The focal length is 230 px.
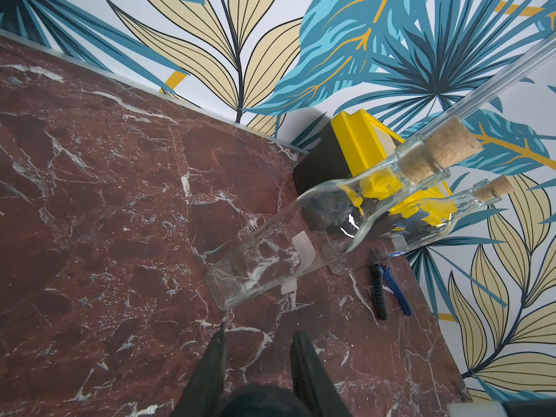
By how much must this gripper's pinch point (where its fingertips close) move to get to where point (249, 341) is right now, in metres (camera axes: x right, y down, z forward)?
(-0.029, 0.106, 0.196)

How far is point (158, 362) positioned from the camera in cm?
22.1

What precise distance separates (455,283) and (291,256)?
0.669 meters

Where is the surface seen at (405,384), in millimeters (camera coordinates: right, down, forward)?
(229, 300, 447)

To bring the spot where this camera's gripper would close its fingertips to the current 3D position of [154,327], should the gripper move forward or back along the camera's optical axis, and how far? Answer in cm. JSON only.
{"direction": "forward", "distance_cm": 13.6}

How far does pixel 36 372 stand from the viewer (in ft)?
0.548

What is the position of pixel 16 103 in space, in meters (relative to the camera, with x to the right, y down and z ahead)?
(-0.295, -0.112, 0.238)

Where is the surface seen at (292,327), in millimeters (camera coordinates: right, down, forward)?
(19, 162, 344)

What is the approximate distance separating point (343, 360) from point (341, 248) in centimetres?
28.4

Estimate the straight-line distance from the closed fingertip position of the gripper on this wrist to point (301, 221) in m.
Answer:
0.100

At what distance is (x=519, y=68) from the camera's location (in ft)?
1.995

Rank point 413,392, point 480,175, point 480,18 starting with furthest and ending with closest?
point 480,175
point 480,18
point 413,392

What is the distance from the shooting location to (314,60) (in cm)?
46.1

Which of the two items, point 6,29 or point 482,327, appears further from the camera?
point 482,327

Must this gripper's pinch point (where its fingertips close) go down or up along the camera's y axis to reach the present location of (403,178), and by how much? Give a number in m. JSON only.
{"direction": "up", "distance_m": 0.067}

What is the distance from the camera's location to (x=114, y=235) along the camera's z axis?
24.4 cm

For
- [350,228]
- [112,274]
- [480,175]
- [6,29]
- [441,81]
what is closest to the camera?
[350,228]

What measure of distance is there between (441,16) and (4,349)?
0.742 metres

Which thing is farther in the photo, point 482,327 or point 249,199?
point 482,327

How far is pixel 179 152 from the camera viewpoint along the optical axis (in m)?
0.355

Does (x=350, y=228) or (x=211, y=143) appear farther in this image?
(x=211, y=143)

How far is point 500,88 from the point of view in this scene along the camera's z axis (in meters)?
0.637

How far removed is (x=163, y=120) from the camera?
36.3 centimetres

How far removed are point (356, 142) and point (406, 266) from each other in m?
0.442

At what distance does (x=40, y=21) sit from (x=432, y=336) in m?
0.916

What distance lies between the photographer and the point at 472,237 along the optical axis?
2.127 ft

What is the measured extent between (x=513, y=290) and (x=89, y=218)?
0.833m
